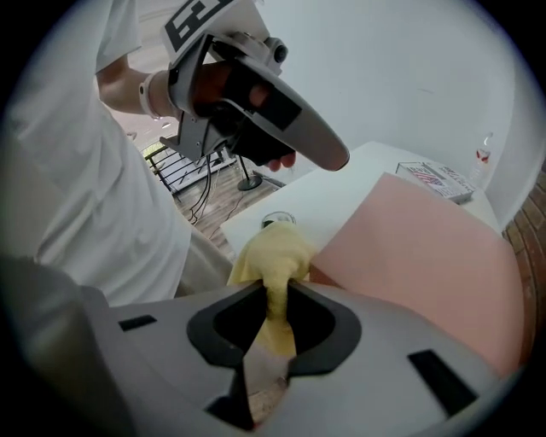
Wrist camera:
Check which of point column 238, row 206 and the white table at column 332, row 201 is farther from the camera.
Point column 238, row 206
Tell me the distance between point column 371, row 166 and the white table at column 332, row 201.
245 millimetres
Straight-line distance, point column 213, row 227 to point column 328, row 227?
1542 millimetres
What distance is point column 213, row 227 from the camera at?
1496 millimetres
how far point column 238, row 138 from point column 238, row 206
1655 millimetres
